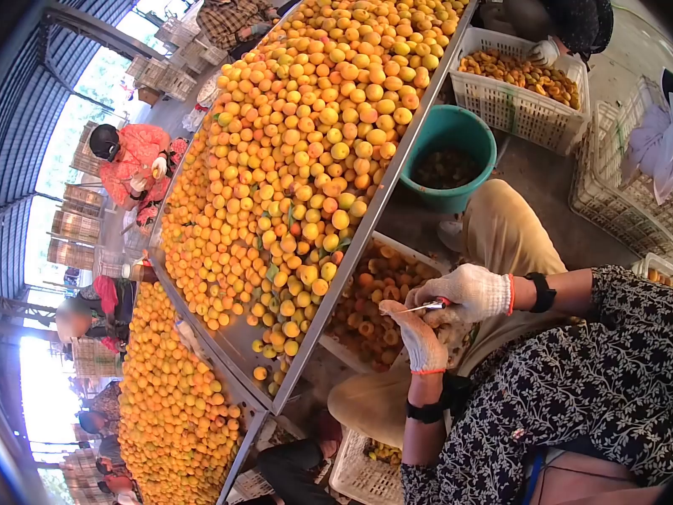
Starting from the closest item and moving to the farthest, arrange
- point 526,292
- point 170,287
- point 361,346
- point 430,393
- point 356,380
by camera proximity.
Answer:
point 526,292
point 430,393
point 356,380
point 361,346
point 170,287

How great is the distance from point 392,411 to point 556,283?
397 mm

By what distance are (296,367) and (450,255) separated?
24.38 inches

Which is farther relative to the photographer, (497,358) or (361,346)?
(361,346)

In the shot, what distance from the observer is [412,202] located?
2.931ft

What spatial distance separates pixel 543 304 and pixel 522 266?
9.5cm

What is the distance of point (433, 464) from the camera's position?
0.277 m

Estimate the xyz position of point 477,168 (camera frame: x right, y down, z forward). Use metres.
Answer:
(0.471, -0.288, 0.744)

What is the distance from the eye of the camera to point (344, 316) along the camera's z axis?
0.711m

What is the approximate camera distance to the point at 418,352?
0.322 metres

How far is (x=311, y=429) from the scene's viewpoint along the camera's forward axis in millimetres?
881

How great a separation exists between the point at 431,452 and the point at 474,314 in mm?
227

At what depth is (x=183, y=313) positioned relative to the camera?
2.487 feet

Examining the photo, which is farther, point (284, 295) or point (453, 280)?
point (284, 295)

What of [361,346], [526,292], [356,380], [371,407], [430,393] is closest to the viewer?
[526,292]

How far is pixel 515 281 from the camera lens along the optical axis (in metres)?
0.302

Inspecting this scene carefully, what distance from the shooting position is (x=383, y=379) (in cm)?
53.6

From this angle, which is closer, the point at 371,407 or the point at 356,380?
the point at 371,407

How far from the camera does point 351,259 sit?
1.671 feet

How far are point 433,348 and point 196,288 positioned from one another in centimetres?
74.7

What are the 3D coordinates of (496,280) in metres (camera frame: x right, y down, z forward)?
(0.225, 0.039, 0.312)

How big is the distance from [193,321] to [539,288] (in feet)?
2.913

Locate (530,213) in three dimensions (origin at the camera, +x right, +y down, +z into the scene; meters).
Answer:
(0.335, -0.070, 0.350)
